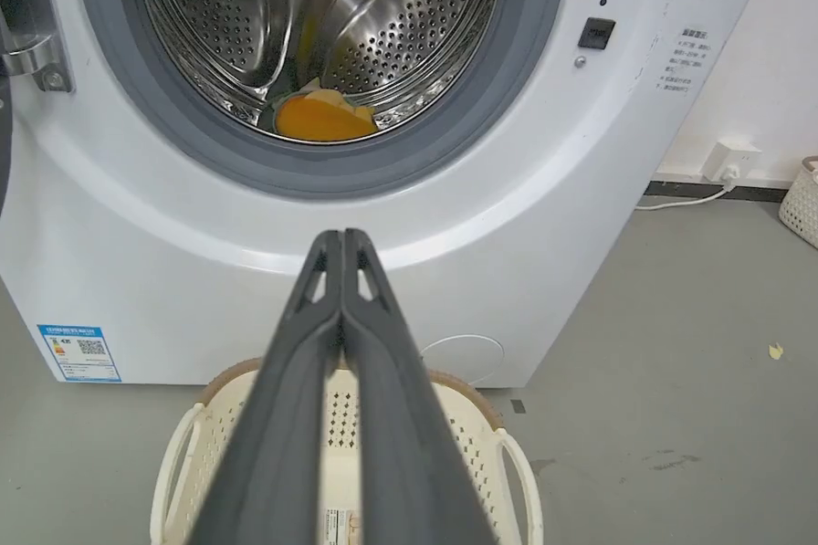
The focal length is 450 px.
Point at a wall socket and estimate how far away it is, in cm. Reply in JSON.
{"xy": [732, 152], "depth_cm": 98.9}
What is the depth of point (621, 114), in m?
0.353
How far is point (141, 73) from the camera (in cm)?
33.8
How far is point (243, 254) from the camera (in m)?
0.440
